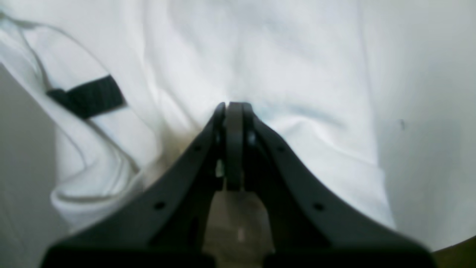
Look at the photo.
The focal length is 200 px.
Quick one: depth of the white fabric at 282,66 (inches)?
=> approx. 5.2 inches
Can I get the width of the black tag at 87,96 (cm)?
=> approx. 2.4 centimetres
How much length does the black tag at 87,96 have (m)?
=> approx. 0.044 metres
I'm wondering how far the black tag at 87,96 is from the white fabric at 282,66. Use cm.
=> approx. 14.2 centimetres
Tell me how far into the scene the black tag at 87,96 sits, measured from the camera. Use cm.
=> approx. 14.9 centimetres
